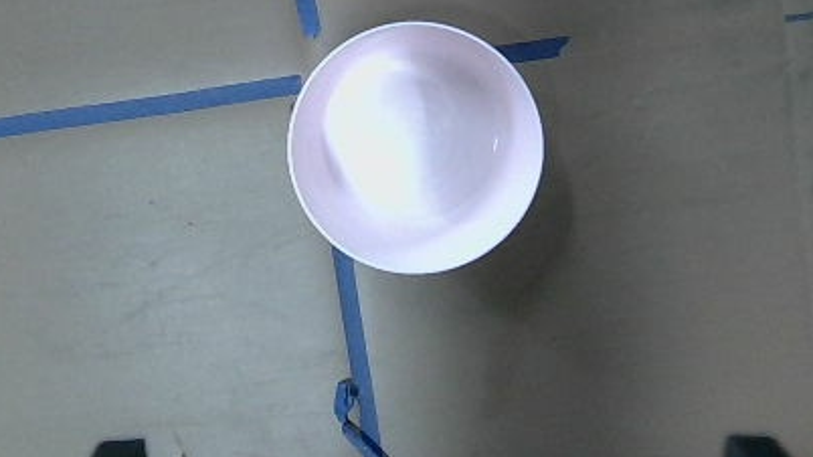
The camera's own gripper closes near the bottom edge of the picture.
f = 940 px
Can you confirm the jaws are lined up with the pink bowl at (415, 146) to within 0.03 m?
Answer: Yes
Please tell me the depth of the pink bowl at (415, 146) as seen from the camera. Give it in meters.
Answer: 0.478 m
